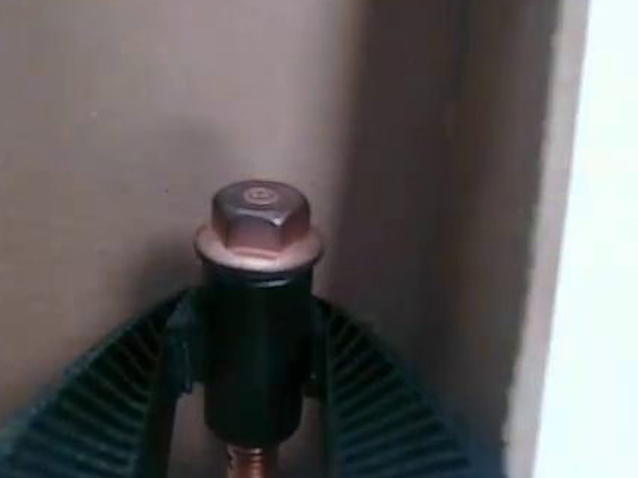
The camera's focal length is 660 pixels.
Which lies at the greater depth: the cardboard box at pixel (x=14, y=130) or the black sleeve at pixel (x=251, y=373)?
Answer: cardboard box
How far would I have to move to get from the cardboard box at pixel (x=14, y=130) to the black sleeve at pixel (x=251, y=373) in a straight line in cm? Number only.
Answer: 8.0
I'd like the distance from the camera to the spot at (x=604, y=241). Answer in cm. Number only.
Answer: 14.3
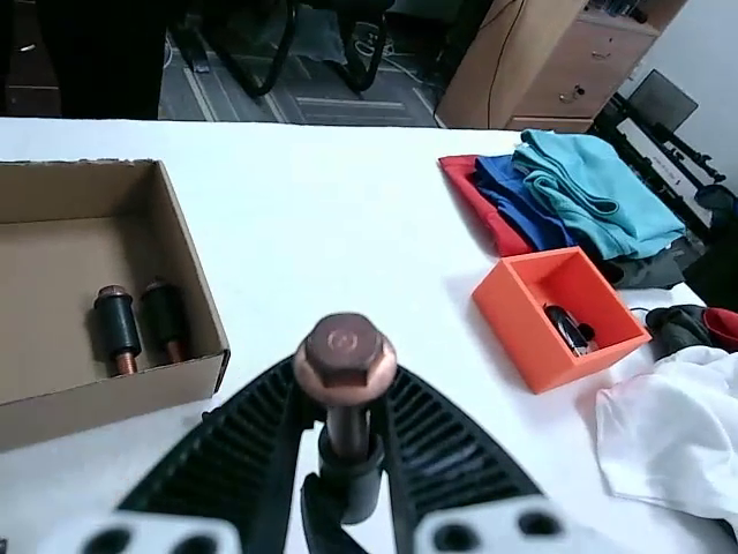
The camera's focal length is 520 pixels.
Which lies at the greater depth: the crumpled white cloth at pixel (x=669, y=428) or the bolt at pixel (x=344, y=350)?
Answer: crumpled white cloth
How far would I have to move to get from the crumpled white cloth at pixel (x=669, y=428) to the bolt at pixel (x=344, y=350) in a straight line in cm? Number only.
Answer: 38.8
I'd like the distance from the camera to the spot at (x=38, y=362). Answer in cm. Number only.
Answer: 28.4
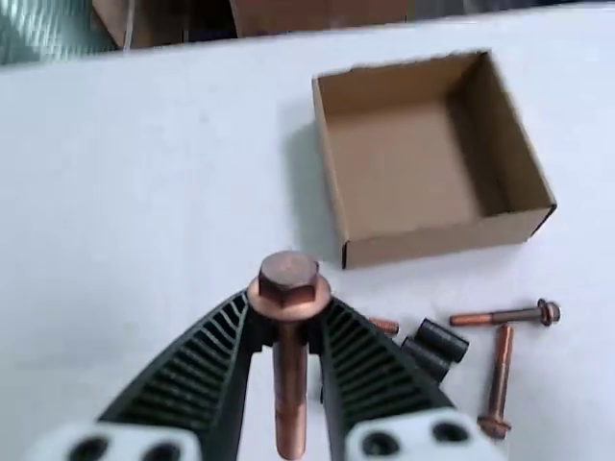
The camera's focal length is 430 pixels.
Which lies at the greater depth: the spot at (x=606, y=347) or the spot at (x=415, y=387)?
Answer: spot at (x=606, y=347)
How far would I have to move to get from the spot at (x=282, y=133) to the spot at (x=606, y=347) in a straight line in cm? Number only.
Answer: 30.1
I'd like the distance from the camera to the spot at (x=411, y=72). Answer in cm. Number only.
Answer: 36.2
